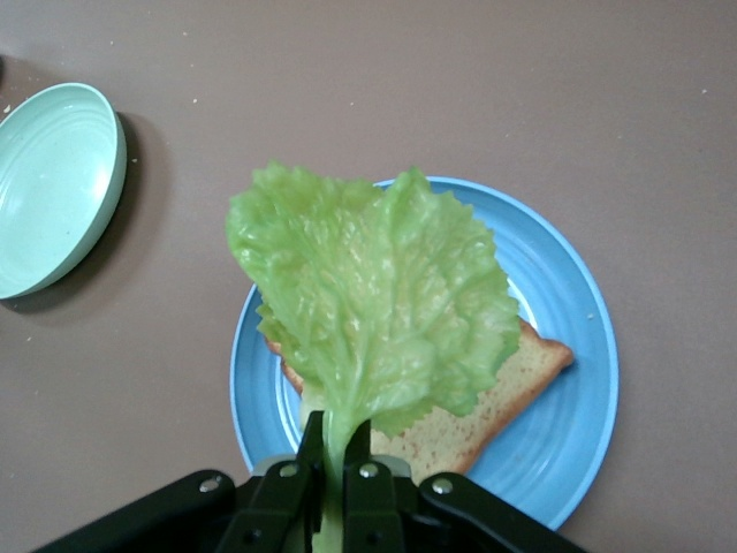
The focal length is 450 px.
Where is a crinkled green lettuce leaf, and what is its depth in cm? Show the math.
Position in the image: (369, 312)
Opposite edges: (277, 341), (493, 240)
Apparent size = sqrt((493 - 277)**2 + (341 - 240)**2) = 238 px
Physical size ~ 7.5 cm
Depth = focal length * physical size / apparent size = 450 * 7.5 / 238 = 14.2 cm
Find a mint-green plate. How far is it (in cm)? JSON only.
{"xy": [46, 196], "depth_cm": 40.2}
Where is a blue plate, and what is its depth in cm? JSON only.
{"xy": [570, 312], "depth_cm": 21.1}
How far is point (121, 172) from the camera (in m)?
0.361
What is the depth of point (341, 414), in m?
0.126
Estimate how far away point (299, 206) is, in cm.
14.1
